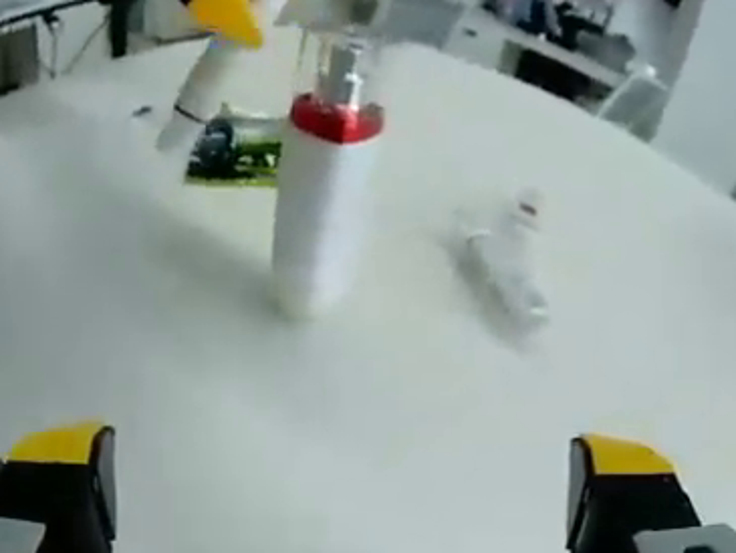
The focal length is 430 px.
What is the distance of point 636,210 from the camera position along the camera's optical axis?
524 millimetres

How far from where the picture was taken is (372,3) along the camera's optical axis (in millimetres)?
2290

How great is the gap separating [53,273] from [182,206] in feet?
0.391

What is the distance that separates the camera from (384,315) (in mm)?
277

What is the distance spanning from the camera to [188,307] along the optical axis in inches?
9.62

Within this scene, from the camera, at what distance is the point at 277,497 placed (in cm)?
17.5

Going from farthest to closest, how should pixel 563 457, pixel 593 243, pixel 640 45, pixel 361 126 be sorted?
pixel 640 45 > pixel 593 243 > pixel 563 457 > pixel 361 126

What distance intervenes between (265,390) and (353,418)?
0.161 feet

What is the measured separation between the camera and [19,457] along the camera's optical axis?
0.229 ft

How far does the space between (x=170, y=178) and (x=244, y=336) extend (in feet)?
0.609

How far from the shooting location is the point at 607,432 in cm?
23.8

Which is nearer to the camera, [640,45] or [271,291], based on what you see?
[271,291]

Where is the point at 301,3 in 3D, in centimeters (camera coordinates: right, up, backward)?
(-40.6, 179.8, -237.0)

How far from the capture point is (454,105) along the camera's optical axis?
0.660m

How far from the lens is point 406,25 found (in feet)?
5.510

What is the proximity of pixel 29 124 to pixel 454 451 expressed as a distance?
1.780 feet

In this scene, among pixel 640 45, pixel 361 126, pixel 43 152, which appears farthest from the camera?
pixel 640 45

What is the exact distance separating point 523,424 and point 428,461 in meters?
0.067

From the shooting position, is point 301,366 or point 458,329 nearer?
point 301,366

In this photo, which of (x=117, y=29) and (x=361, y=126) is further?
(x=117, y=29)

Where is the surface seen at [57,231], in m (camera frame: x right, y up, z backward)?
(-0.233, 0.030, -0.258)

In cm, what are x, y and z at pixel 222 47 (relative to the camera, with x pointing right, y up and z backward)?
(-8.3, 13.4, -21.3)

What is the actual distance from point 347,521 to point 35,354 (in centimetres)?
19.2
